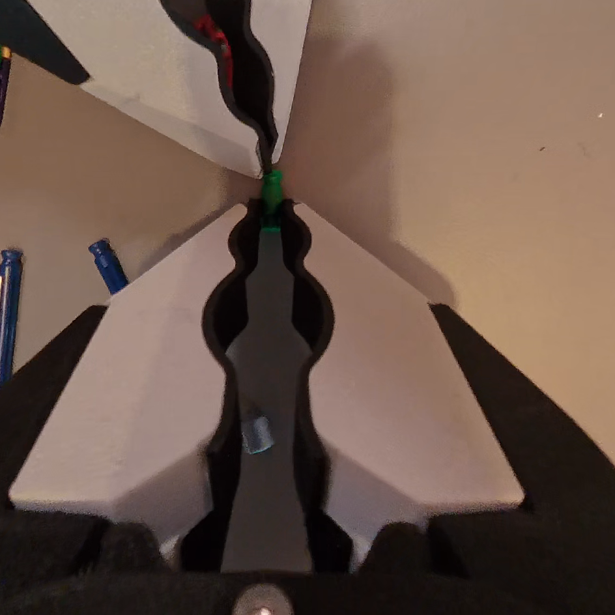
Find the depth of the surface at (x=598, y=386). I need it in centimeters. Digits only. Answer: 14.9
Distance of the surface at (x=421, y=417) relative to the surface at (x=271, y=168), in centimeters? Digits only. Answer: 9.3
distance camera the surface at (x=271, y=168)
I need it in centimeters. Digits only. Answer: 14.7
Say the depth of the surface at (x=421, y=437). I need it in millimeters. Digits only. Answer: 75
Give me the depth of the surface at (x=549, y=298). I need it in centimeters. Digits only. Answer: 14.8
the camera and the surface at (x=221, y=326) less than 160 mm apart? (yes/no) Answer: Yes.
